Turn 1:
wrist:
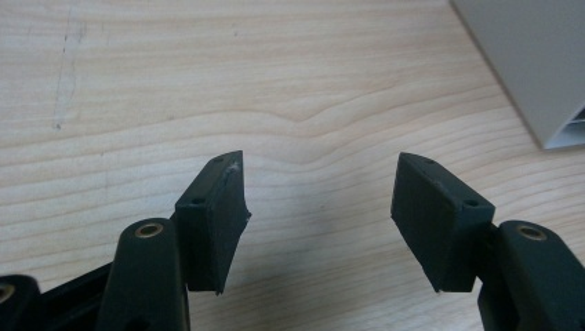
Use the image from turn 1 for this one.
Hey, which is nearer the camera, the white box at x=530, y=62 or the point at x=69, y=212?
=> The point at x=69, y=212
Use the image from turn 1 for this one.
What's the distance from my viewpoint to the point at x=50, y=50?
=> 7 in
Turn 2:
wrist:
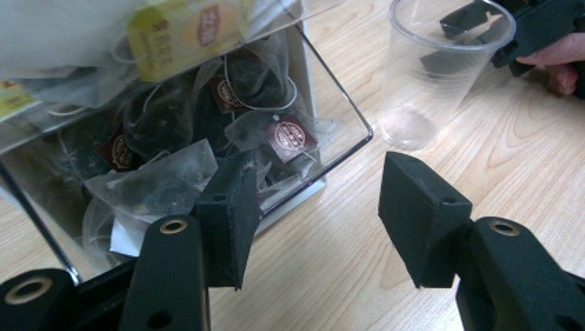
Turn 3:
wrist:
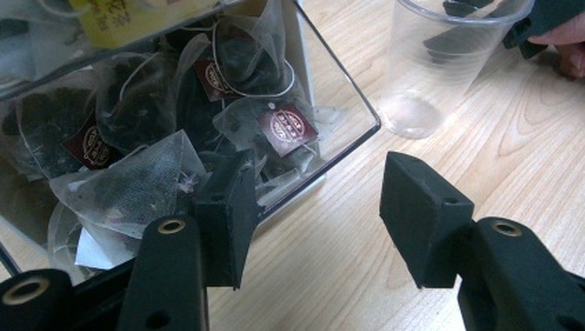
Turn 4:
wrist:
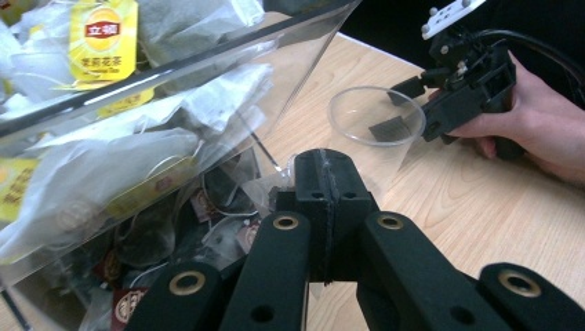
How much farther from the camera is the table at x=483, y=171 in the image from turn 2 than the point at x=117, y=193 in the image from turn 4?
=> 5 in
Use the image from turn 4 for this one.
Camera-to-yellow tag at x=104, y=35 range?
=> 5 in
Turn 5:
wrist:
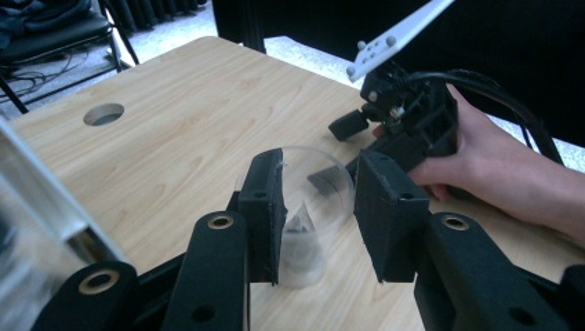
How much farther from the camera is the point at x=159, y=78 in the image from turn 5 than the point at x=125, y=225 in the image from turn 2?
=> 14 in
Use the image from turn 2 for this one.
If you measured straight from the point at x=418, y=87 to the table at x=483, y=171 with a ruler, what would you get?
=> 3 in
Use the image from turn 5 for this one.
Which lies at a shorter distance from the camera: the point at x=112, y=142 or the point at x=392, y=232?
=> The point at x=392, y=232
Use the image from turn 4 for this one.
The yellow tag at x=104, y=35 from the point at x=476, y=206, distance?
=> 12 in
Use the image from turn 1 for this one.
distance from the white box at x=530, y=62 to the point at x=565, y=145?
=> 2 in
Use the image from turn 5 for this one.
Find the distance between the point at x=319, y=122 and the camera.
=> 14 in
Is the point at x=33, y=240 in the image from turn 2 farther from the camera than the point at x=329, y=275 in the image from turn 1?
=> Yes
